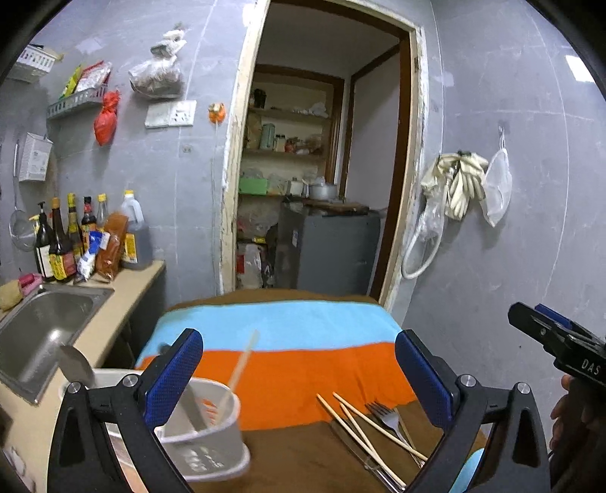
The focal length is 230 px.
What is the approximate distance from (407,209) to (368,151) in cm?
80.3

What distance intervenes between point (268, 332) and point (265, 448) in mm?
234

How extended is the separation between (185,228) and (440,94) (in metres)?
1.191

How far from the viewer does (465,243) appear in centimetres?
71.3

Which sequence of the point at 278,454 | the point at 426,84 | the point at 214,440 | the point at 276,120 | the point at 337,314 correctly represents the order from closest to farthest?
the point at 214,440, the point at 278,454, the point at 337,314, the point at 426,84, the point at 276,120

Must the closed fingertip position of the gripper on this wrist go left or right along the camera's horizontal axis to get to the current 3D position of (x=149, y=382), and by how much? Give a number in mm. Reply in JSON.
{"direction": "left", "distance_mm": 54}

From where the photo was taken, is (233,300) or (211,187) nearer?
(233,300)

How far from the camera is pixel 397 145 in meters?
0.883

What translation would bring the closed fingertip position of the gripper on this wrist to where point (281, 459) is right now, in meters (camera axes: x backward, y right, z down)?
(-0.078, -0.021, 0.199)

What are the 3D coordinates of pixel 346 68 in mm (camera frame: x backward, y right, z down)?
(-1516, 421, -1762)

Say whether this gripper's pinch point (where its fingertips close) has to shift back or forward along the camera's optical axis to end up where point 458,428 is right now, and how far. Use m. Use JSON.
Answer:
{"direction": "back", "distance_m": 0.088}

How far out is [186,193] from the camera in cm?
66.6

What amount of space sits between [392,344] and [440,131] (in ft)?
2.989

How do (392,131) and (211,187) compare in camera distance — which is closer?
(211,187)

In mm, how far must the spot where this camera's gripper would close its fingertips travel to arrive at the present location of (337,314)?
406

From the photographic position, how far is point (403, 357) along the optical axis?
3.78 inches

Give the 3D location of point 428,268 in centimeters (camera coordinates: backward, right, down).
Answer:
(-91.8, 56.8, 1.8)

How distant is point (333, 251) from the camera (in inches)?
50.05

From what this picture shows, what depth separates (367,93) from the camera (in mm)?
1370

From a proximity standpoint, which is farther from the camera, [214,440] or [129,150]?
[129,150]

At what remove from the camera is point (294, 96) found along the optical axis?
1740mm

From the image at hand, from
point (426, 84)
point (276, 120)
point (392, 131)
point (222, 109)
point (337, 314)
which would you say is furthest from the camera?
point (276, 120)

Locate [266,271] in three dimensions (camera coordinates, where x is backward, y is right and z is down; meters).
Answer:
(-1.813, -0.261, 0.053)

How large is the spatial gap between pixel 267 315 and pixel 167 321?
215 millimetres

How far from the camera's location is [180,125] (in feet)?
1.875

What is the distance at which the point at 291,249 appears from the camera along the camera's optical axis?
1378 millimetres

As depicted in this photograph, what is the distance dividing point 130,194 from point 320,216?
34.81 inches
